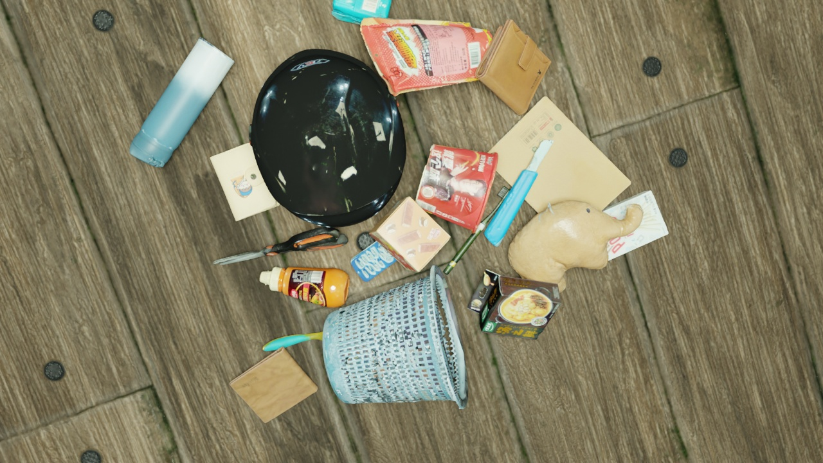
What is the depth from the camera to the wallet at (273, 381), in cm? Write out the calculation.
Edges: (247, 404), (300, 367)
Real span across the line of sight ~ 11.2 cm
Apparent span = sqrt((300 - 247)**2 + (404 - 367)**2) = 65 px
Focal length ~ 590 px
Distance = focal length * real span / apparent span = 590 * 11.2 / 65 = 101.7 cm
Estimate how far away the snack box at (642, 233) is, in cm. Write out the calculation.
Edges: (607, 250), (666, 224)
Real span across the line of sight ~ 11.3 cm
Apparent span = sqrt((666 - 607)**2 + (250 - 224)**2) = 64 px
Distance = focal length * real span / apparent span = 590 * 11.3 / 64 = 104.2 cm
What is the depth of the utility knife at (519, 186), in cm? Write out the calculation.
Edges: (550, 140), (489, 242)
Real span across the line of sight ~ 20.3 cm
Apparent span = sqrt((550 - 489)**2 + (242 - 140)**2) = 119 px
Distance = focal length * real span / apparent span = 590 * 20.3 / 119 = 100.6 cm
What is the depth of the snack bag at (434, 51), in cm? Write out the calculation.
Edges: (360, 32), (492, 38)
Real span across the line of sight ~ 20.6 cm
Apparent span = sqrt((492 - 360)**2 + (38 - 32)**2) = 132 px
Distance = focal length * real span / apparent span = 590 * 20.6 / 132 = 92.1 cm
